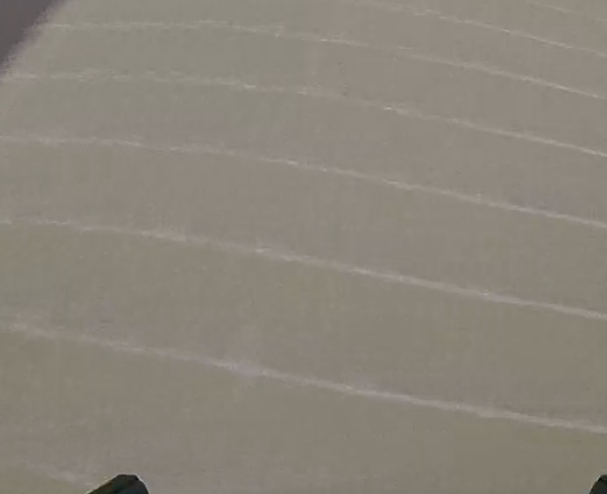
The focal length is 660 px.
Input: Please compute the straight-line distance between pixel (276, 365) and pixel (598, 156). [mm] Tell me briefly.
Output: Somewhere around 175 millimeters.
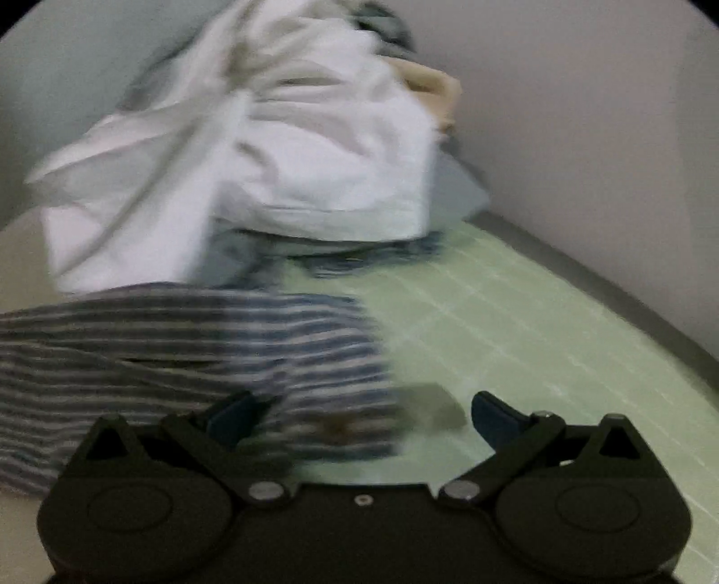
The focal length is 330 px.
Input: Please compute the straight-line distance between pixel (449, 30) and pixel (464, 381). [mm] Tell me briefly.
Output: Somewhere around 365 millimeters.
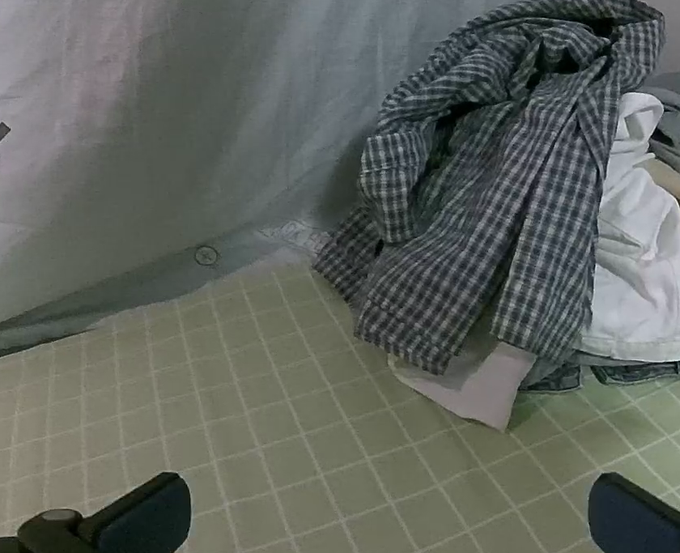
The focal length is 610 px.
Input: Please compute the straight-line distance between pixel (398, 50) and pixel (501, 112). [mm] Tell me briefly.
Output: Somewhere around 162 millimeters.
